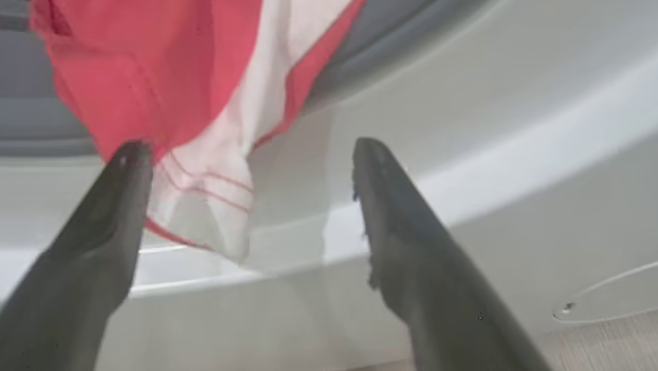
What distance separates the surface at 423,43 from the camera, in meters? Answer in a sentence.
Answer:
Relative to the camera, the surface at 423,43 sits at a depth of 0.151 meters.
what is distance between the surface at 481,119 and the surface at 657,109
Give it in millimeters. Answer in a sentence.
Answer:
The Euclidean distance from the surface at 481,119 to the surface at 657,109 measures 51 millimeters.
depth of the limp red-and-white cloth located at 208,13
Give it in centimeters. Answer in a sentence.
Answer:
The camera is separated from the limp red-and-white cloth located at 208,13 by 13.0 centimeters.
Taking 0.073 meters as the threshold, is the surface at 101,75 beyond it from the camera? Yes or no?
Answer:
Yes.
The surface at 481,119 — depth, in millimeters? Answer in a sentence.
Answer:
From the viewpoint of this photo, the surface at 481,119 is 179 millimeters away.
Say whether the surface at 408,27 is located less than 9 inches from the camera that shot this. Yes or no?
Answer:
Yes.
